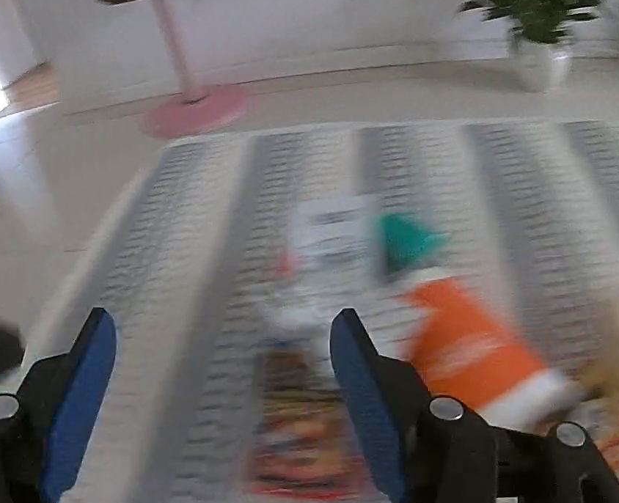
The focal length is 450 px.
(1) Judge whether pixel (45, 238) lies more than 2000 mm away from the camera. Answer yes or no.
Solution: No
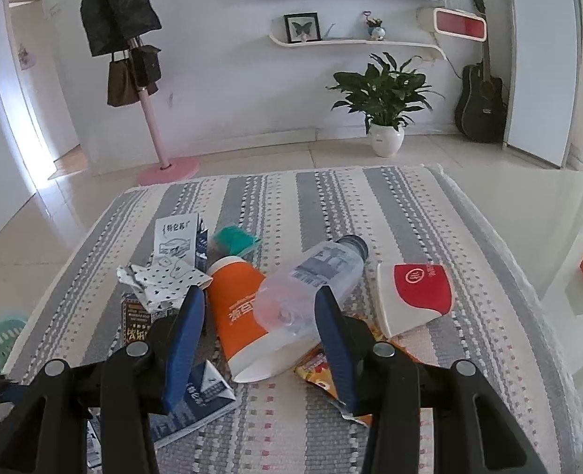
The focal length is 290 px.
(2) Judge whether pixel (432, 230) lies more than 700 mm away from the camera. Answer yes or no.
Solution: No
